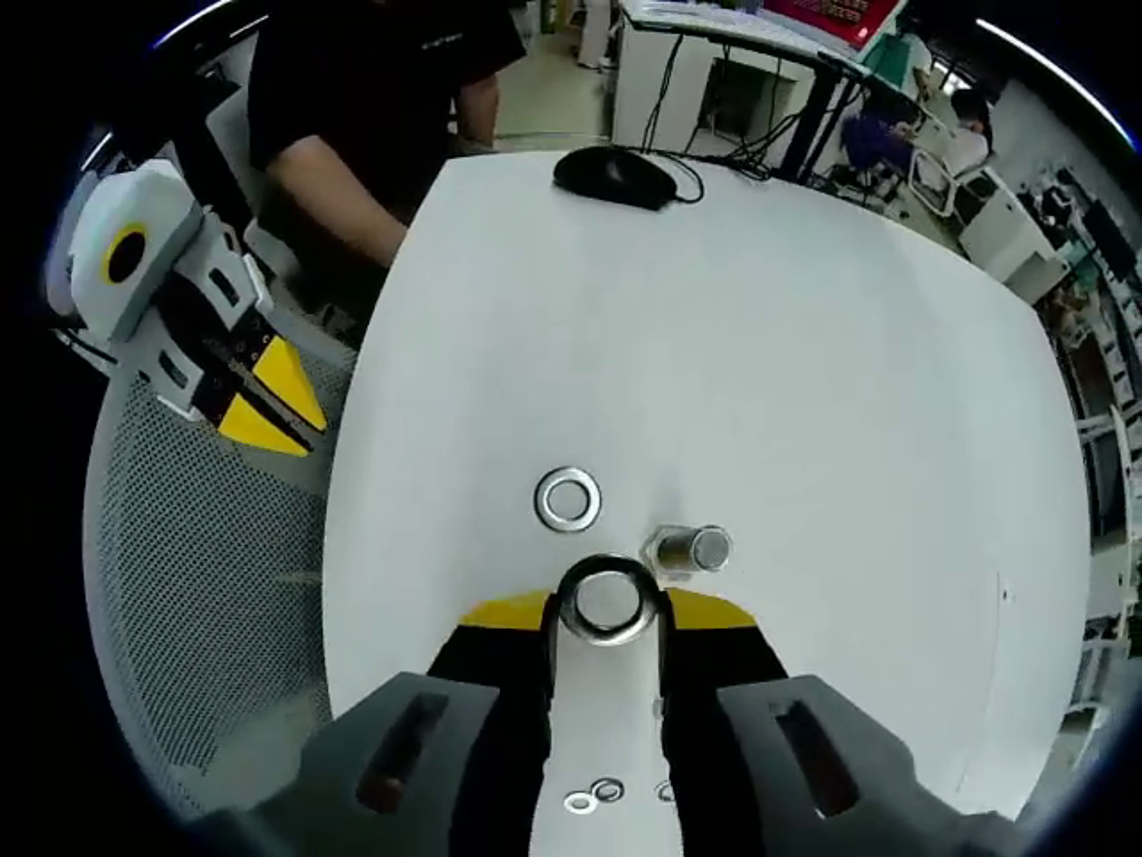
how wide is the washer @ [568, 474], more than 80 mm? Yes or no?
No
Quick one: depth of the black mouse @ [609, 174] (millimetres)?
278 mm
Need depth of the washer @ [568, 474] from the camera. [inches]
8.2 in
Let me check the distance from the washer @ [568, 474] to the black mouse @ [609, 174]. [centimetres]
26.0 cm
